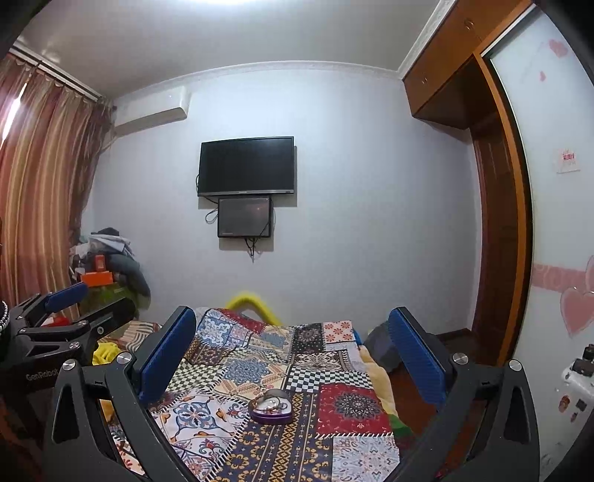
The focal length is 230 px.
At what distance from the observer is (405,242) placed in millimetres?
1631

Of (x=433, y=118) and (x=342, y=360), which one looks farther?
(x=433, y=118)

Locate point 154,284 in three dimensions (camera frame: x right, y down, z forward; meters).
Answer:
(-1.145, 0.331, 1.694)

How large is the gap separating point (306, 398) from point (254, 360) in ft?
0.699

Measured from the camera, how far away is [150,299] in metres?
1.703

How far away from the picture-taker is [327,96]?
159.7cm

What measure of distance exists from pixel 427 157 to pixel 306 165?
1057mm

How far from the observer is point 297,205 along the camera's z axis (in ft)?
5.383

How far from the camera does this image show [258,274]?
1671 millimetres

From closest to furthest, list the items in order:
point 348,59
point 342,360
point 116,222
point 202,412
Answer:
1. point 202,412
2. point 342,360
3. point 348,59
4. point 116,222

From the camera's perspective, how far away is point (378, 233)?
163.2 cm

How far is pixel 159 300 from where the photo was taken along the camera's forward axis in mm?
1700

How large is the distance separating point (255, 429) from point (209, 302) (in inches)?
56.94

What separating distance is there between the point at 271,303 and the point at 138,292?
3.834 feet

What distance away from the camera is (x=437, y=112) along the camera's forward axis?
4.573 ft

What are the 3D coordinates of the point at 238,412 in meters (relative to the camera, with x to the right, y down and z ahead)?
(-0.115, 0.380, 0.410)

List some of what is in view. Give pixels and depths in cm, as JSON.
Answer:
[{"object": "quilt", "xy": [349, 404], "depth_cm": 41.8}, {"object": "heart box", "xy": [270, 406], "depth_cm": 41.4}]

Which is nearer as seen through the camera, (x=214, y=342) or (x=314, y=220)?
(x=214, y=342)
